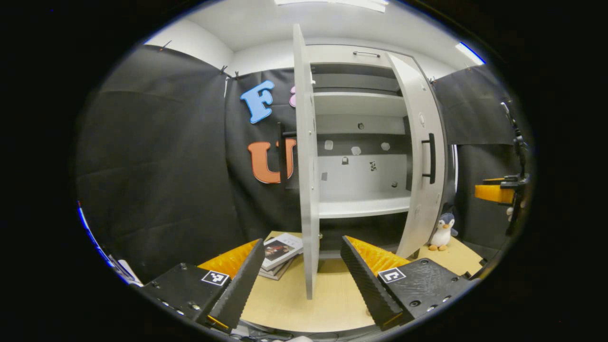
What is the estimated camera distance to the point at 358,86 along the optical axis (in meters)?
0.593

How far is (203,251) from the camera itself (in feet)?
2.118

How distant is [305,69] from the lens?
0.214 meters

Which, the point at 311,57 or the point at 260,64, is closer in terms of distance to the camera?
the point at 311,57

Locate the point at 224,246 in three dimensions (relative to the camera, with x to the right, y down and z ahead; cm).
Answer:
(-53.3, 56.5, 80.7)

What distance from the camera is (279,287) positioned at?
0.436 meters

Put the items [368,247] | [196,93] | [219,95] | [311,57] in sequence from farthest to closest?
[219,95] → [196,93] → [311,57] → [368,247]

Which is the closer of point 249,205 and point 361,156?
point 361,156

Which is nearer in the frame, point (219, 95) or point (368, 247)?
point (368, 247)

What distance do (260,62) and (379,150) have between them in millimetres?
1111

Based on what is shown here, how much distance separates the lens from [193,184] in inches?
25.65

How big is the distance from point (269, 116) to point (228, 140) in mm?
324

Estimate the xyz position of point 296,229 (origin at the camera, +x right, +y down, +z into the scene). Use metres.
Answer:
(-0.052, 0.439, 0.963)

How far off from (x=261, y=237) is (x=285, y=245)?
0.463 meters

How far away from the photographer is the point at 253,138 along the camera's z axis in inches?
36.06

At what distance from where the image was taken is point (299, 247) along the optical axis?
61.8 cm

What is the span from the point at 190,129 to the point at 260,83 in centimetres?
59.3

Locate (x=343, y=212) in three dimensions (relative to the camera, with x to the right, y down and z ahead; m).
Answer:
(0.125, 0.143, 0.455)

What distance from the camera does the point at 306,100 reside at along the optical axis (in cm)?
21.0

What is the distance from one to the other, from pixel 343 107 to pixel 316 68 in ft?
0.725

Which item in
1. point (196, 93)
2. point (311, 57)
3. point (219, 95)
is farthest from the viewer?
point (219, 95)

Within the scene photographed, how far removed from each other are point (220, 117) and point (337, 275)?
3.760 ft

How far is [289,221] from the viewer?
3.152ft
